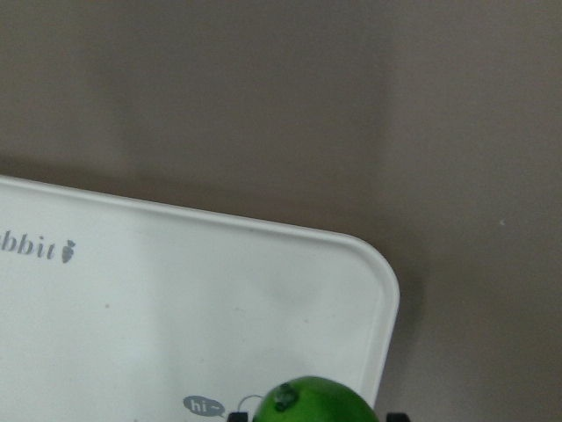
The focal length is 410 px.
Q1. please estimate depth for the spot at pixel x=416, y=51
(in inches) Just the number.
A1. 7.3

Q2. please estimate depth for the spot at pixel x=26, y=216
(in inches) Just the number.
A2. 9.6

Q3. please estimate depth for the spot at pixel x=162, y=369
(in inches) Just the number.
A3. 10.2

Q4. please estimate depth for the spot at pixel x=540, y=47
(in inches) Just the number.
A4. 6.9

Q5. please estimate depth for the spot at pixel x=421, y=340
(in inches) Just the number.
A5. 9.1

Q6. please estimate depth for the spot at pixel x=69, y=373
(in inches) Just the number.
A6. 10.7

